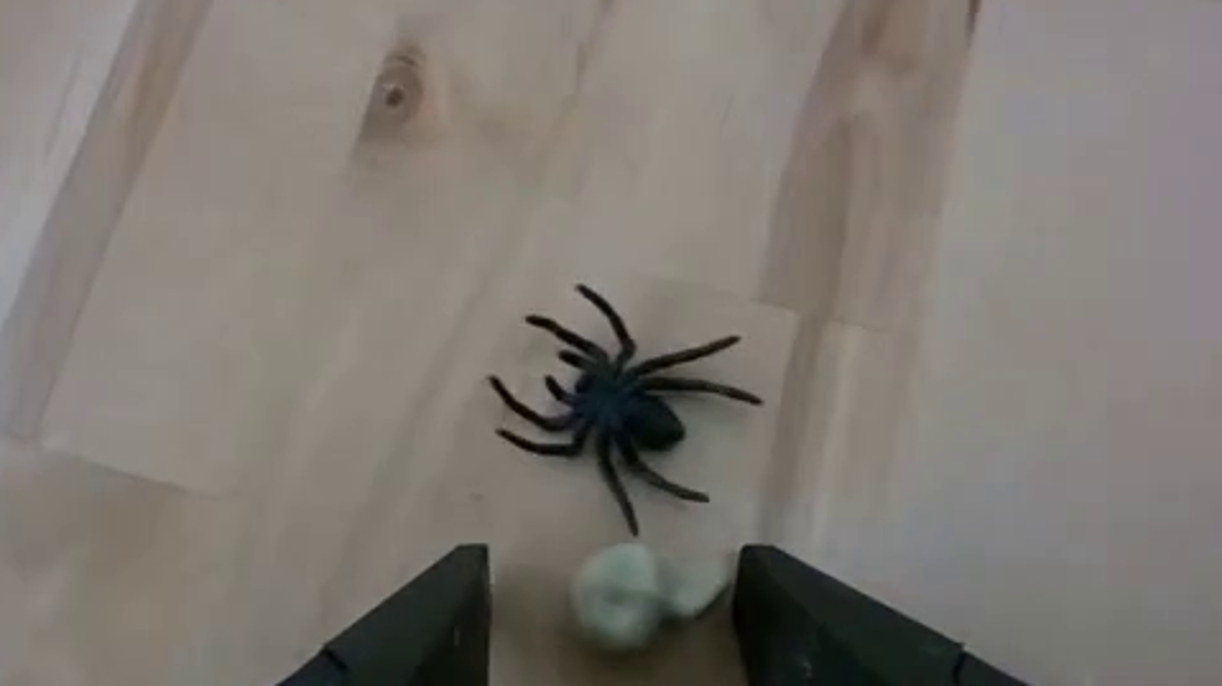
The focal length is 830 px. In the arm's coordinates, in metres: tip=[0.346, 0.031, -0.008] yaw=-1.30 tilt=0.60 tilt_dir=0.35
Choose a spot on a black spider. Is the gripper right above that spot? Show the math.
Black spider: pixel (618, 406)
Going straight down, the gripper lands at: (619, 582)
Error right in the image ≈ 0.000 m
Error up in the image ≈ 0.024 m
Image right, in the arm's axes = (cos(yaw), sin(yaw)) = (cos(-1.30), sin(-1.30)) = (0.267, -0.964)
Image up, in the arm's axes = (-sin(yaw), cos(yaw)) = (0.964, 0.267)
Move = error right · image right + error up · image up = 0.000 · (0.267, -0.964) + 0.024 · (0.964, 0.267) = (0.023, 0.006) m
Target = tip + move = (0.346, 0.031) + (0.023, 0.006) = (0.369, 0.037) m
Length of the move = √(0.023² + 0.006²) = 0.024 m
Lined up (within 0.02 m)? 0.024 ≥ 0.02, so no
